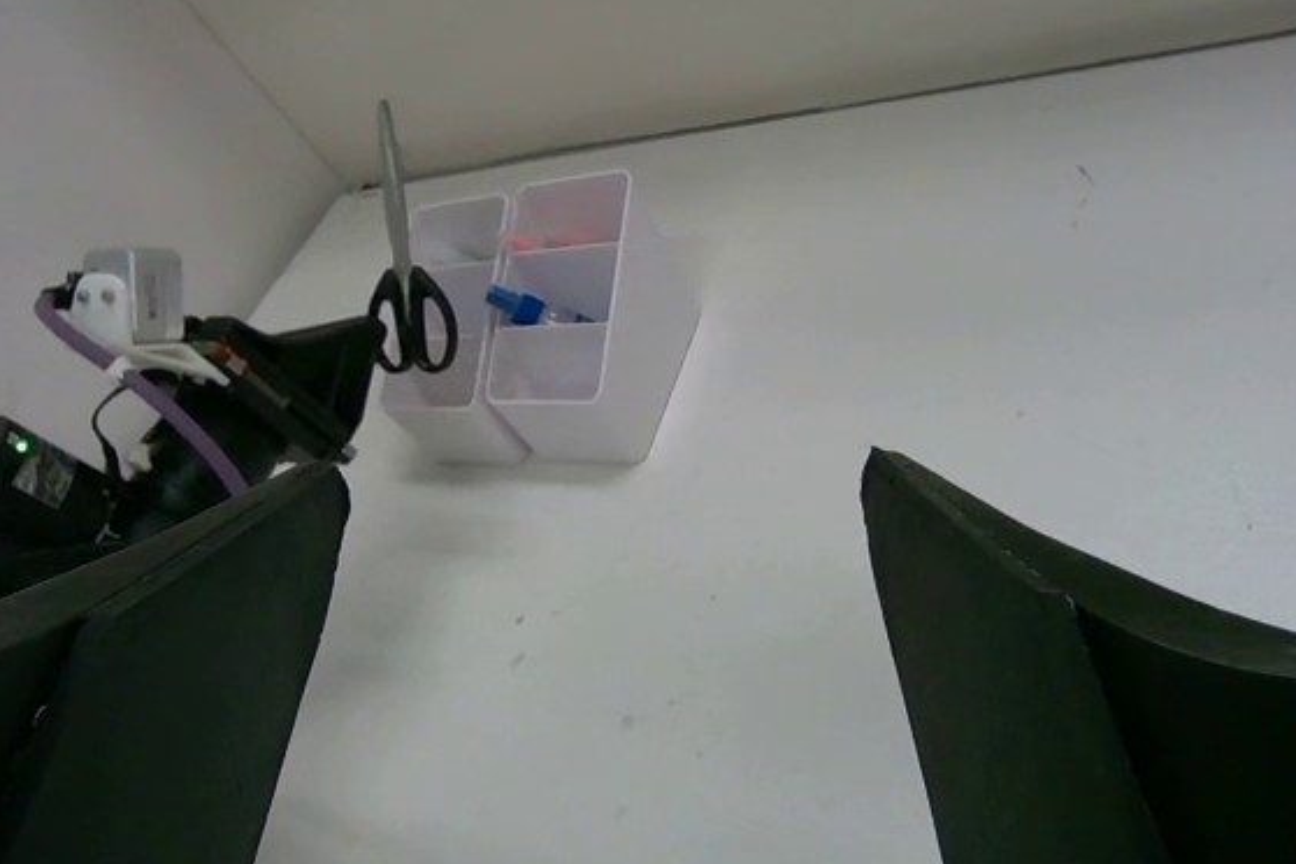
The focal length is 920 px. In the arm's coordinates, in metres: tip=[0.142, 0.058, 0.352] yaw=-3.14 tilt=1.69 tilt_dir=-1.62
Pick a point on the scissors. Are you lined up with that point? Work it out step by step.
Scissors: at (405, 291)
Where the gripper would land, going straight down: below the picture
Error right in the picture ≈ -0.202 m
Error up in the picture ≈ 0.310 m
Picture right, in the arm's axes = (cos(yaw), sin(yaw)) = (cos(-3.14), sin(-3.14)) = (-1.000, -0.002)
Picture up, in the arm's axes = (-sin(yaw), cos(yaw)) = (0.002, -1.000)
Move = error right × picture right + error up × picture up = -0.202 × (-1.000, -0.002) + 0.310 × (0.002, -1.000) = (0.203, -0.310) m
Target = tip + move = (0.142, 0.058) + (0.203, -0.310) = (0.345, -0.252) m
Length of the move = √(0.203² + (-0.310)²) = 0.371 m
Lined up (within 0.02 m)? 0.371 ≥ 0.02, so no
